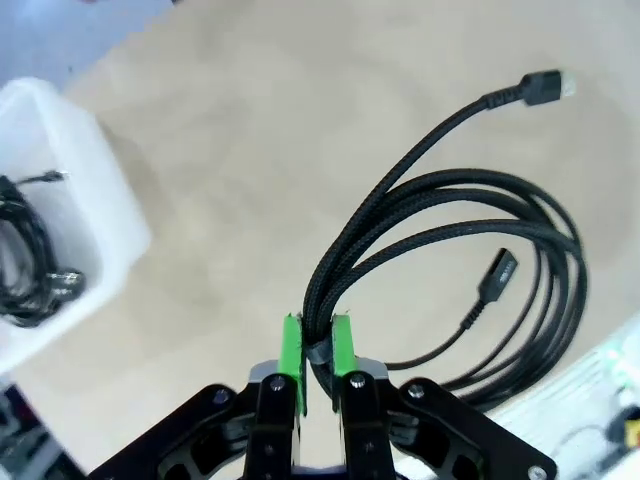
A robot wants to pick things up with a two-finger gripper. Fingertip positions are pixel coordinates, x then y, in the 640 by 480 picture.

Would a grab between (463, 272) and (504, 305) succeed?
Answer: Yes

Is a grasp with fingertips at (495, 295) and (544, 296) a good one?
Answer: No

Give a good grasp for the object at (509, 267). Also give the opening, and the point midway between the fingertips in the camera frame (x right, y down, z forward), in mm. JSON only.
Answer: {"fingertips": [[468, 280], [501, 299]], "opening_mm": 49, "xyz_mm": [175, 45, 353]}

